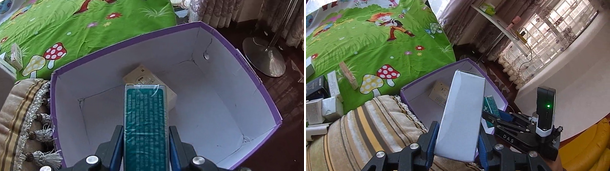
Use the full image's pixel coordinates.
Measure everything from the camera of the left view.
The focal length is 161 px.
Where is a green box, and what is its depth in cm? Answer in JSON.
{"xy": [145, 132], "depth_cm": 10.4}
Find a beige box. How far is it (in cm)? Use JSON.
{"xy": [144, 75], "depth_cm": 30.0}
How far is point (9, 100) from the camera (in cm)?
15.9
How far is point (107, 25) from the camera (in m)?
0.308
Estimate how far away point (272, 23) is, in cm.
105.4
